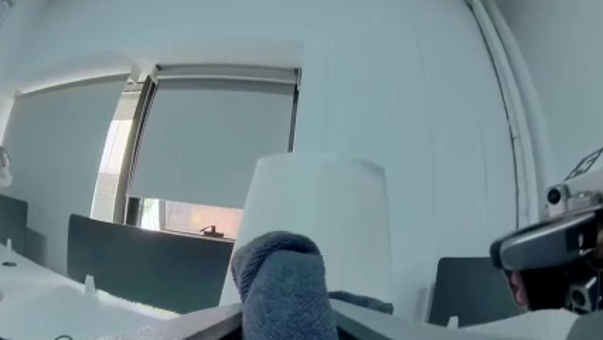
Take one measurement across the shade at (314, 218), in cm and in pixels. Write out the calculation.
Actual size ~ 10.7 cm
Edge pixels: (246, 204), (388, 233)
Size in the image = sqrt((388 - 246)**2 + (233 - 204)**2) = 145 px
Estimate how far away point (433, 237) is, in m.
0.690
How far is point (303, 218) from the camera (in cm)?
13.4
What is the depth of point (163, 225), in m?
1.190
